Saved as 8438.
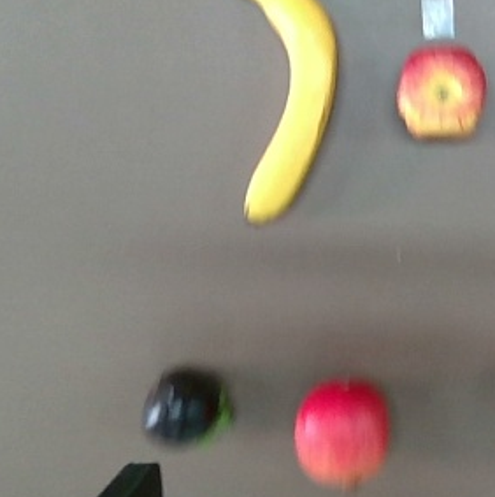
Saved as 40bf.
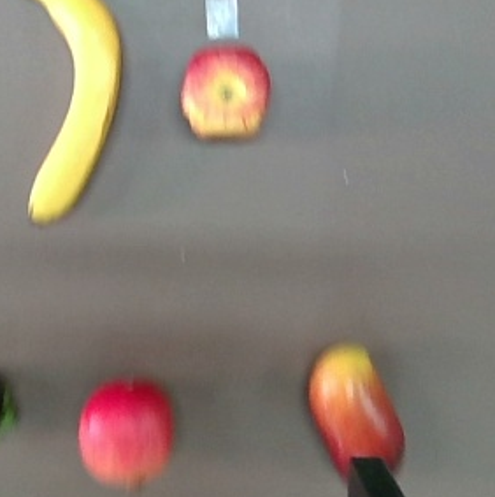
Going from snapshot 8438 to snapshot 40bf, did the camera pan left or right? Right
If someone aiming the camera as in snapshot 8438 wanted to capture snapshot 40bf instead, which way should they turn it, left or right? Right
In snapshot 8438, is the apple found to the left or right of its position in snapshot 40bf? Right
